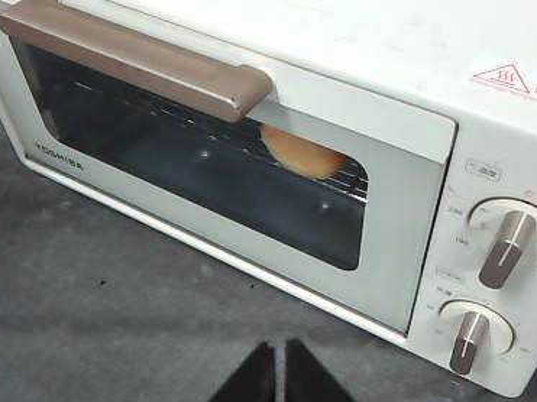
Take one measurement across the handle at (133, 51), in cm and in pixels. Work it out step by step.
Physical size ≈ 2.3 cm
Edge pixels: (124, 80), (140, 33)
Size in pixels = √((140 − 124)² + (80 − 33)²) = 50 px
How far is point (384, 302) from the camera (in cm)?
35.4
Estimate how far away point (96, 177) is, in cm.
44.5
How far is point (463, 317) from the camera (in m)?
0.32
